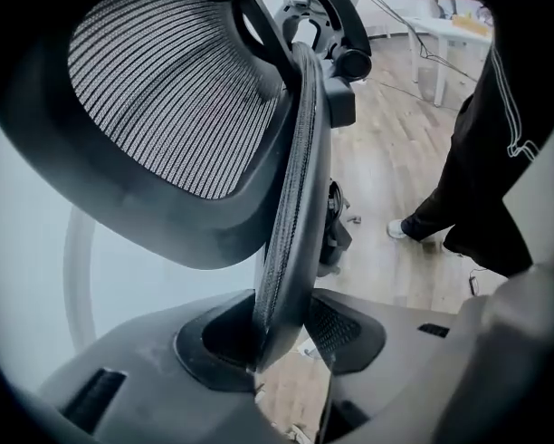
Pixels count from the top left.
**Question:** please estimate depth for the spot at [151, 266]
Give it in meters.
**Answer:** 0.794 m

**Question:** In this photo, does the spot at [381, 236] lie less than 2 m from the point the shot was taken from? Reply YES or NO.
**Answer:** YES

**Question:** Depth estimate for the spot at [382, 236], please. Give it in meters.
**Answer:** 0.810 m

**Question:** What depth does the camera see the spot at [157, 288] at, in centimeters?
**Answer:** 79.3 cm

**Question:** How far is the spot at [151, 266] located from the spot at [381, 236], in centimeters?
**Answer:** 169.7 cm

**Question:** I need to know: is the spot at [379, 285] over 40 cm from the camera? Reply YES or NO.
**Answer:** YES

